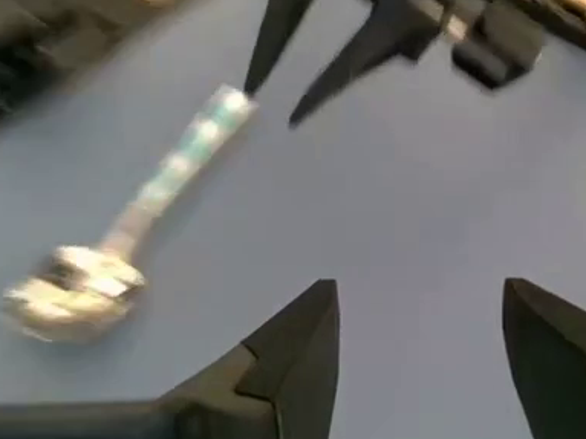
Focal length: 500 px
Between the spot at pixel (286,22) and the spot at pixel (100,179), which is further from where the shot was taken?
The spot at pixel (100,179).

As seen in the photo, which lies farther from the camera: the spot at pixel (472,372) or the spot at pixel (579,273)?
The spot at pixel (579,273).

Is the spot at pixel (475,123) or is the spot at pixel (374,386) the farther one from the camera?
The spot at pixel (475,123).

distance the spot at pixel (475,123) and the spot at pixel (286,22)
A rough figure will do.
About 230 millimeters.

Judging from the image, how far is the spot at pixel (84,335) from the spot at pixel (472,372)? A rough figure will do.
About 200 millimeters.

